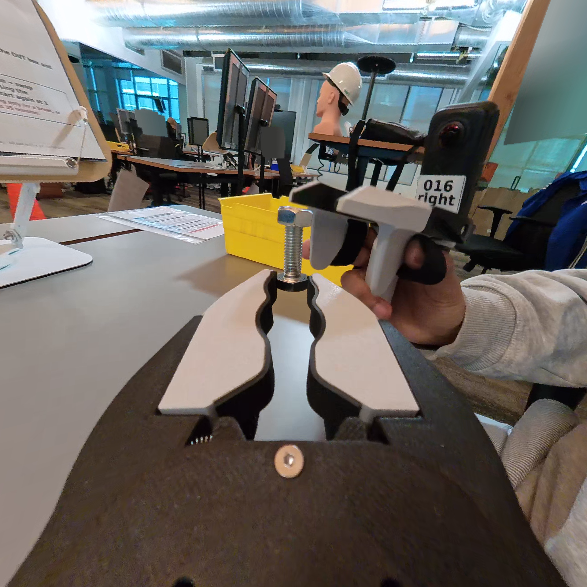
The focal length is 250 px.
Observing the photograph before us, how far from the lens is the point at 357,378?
2.81 inches

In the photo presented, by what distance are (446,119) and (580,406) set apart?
459mm

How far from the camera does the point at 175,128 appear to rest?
4118 mm

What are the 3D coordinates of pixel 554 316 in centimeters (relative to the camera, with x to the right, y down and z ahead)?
(24.3, 2.1, 22.9)

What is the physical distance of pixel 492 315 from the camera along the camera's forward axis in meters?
0.22

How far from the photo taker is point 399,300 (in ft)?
0.73

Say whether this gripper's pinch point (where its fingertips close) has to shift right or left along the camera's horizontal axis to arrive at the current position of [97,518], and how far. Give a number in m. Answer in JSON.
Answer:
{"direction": "left", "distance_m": 0.033}

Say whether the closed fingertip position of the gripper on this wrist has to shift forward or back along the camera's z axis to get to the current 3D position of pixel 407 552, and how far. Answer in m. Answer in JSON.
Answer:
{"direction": "back", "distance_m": 0.105}

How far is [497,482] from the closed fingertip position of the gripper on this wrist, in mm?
114

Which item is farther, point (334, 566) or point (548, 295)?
point (548, 295)

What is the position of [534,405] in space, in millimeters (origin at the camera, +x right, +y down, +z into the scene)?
(292, 135, 298)

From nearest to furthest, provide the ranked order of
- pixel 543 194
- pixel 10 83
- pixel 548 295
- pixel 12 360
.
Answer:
pixel 12 360, pixel 548 295, pixel 10 83, pixel 543 194

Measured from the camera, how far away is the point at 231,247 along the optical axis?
1.576ft

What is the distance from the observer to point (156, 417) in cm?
6.2

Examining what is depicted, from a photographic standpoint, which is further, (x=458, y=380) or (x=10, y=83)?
(x=458, y=380)

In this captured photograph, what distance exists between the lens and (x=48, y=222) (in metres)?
0.51

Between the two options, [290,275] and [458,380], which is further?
[458,380]

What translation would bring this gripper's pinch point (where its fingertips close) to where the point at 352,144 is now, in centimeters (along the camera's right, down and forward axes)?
(36.1, -89.9, 136.0)

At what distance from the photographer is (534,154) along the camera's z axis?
443.7 cm

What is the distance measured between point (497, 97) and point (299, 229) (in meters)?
2.98

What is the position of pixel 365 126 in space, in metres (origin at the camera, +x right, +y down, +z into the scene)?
(0.439, -1.022, 1.509)

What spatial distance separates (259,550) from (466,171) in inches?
9.83

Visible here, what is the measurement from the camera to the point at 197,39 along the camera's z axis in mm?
4878

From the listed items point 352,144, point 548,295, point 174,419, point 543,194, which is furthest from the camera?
point 543,194

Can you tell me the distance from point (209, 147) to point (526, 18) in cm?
268.6

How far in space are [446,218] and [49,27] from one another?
537mm

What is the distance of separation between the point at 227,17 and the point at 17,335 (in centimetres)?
605.7
